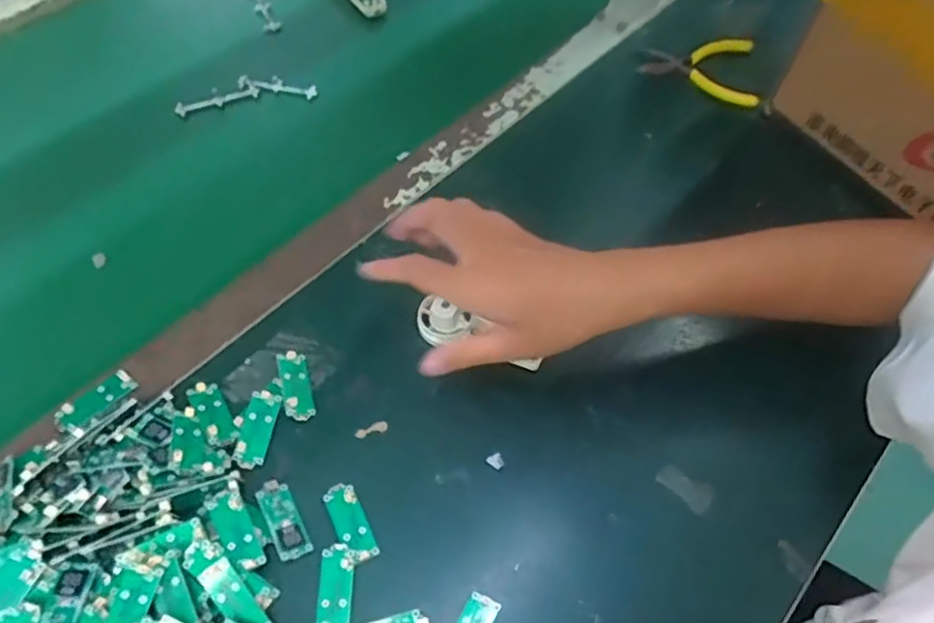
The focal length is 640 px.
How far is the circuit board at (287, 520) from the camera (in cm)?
39.6
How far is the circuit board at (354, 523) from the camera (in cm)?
39.9
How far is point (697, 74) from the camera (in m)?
0.621
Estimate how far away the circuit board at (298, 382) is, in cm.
44.1
